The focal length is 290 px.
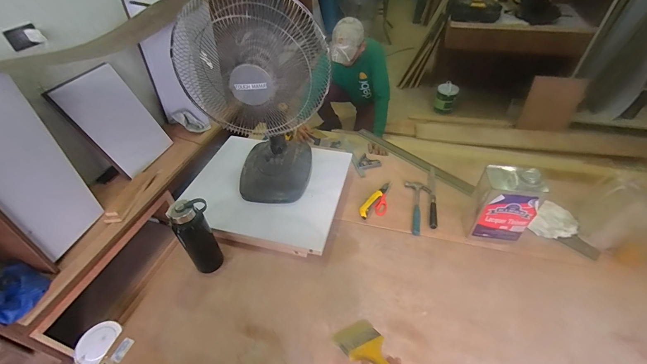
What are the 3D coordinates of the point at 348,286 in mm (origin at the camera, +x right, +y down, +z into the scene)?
(73, 304, 862)

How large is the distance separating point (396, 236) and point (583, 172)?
4.522 ft

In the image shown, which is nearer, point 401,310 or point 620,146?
point 401,310

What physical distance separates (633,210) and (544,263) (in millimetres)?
285

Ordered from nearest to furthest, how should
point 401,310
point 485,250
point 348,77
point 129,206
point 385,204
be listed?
point 401,310, point 485,250, point 385,204, point 129,206, point 348,77

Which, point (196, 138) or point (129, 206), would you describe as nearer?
point (129, 206)

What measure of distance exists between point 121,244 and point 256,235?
0.785 metres

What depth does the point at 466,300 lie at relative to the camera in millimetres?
828

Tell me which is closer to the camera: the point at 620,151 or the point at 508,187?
the point at 508,187

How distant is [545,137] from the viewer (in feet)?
6.762

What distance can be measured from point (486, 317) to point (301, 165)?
72.1 cm

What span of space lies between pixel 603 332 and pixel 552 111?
1.869m

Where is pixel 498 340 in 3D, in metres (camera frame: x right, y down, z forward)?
(0.448, 0.407, 0.756)

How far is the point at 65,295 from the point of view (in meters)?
1.098

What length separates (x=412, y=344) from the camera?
2.426 feet

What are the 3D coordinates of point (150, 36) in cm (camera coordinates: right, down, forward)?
(-72.7, -61.0, 123.8)

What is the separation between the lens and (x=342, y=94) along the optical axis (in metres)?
2.041

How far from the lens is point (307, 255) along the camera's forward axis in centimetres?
92.6

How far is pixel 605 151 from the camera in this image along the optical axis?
1989 millimetres

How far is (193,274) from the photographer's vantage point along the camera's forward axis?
89.2 cm

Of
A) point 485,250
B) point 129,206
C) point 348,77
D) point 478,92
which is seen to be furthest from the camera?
point 478,92

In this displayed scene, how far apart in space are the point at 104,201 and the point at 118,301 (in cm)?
47.0

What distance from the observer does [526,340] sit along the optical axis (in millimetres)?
756
